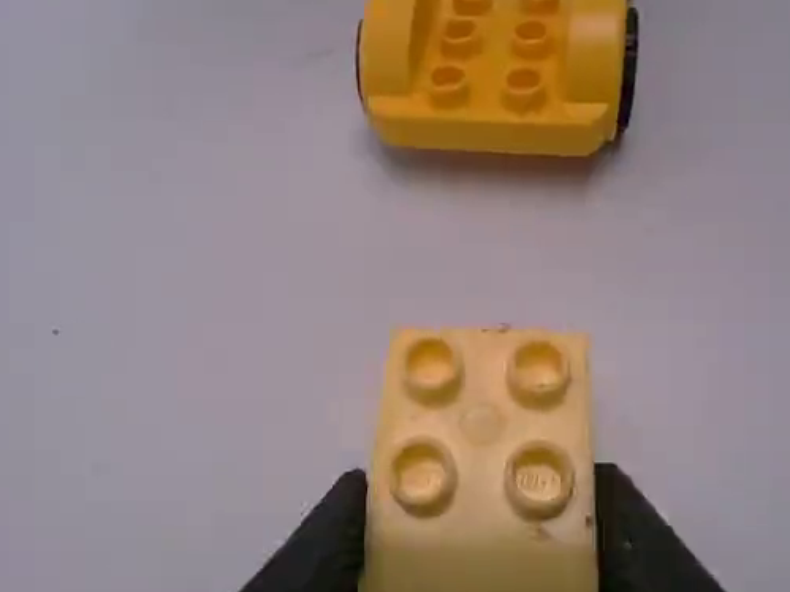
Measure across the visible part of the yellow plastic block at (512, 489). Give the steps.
True size ≈ 3.1 cm
Edges: (369, 489), (592, 489)
Size in the image = 592 - 369 = 223 px
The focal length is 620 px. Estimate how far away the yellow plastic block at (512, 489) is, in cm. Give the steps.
Depth = focal length * true size / size in the image = 620 * 3.1 / 223 = 8.6 cm
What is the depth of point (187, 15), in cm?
19.2
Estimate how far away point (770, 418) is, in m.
0.108
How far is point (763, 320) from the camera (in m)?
0.119
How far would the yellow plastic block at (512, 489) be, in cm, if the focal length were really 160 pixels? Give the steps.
Depth = focal length * true size / size in the image = 160 * 3.1 / 223 = 2.2 cm
